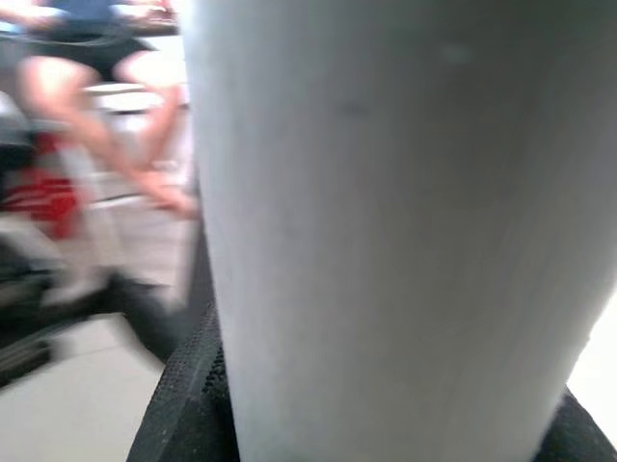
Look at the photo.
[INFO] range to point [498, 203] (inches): 1.6
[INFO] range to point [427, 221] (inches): 1.6
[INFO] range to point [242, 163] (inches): 1.7
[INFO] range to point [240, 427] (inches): 2.5
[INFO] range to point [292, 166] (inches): 1.6
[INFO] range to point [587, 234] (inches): 1.8
